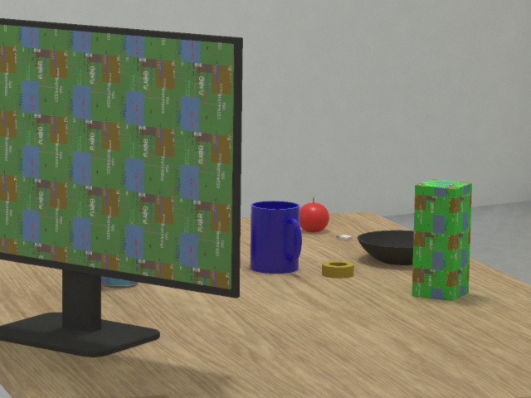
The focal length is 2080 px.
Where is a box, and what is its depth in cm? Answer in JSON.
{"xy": [441, 239], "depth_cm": 338.7}
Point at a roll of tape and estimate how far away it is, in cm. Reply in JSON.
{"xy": [338, 269], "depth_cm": 355.5}
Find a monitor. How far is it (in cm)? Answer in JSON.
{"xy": [118, 169], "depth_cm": 301.9}
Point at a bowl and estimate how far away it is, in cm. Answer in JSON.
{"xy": [389, 246], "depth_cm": 363.1}
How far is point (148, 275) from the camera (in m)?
3.013
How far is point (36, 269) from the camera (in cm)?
358.8
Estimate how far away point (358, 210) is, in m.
7.442
